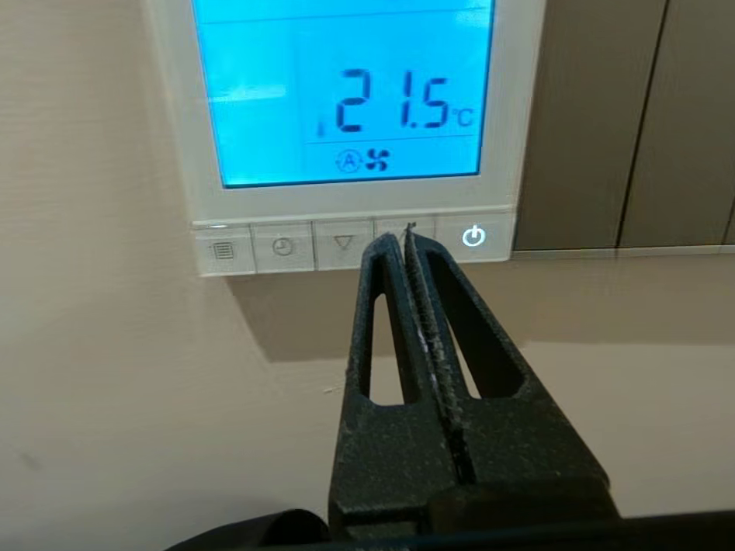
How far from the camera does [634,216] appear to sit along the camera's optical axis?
13.3cm

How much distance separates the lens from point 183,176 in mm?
118

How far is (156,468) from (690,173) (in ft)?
0.661

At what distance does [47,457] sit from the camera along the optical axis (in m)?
0.183

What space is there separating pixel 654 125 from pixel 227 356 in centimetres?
13.9

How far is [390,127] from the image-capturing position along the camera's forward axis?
0.116 metres

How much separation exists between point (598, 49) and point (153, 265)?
13.0cm

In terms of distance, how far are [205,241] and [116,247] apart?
3.8 centimetres

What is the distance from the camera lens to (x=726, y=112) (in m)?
0.122

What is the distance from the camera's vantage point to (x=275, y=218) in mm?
124

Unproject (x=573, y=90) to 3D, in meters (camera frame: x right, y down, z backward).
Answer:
(0.047, -0.043, -0.118)

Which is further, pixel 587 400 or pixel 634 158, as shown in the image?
pixel 587 400

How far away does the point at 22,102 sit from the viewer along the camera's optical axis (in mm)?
123

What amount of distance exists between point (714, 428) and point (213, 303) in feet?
0.628

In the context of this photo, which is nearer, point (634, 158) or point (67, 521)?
point (634, 158)

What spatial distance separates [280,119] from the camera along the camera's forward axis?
0.113m

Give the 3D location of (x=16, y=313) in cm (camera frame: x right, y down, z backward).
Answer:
(-11.3, 1.2, -15.2)

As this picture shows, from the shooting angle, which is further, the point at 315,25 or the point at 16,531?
the point at 16,531

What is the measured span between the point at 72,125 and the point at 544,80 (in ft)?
0.390

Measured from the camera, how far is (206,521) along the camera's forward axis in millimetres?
206

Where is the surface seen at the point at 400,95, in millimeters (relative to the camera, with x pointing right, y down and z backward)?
(7, -40, -113)
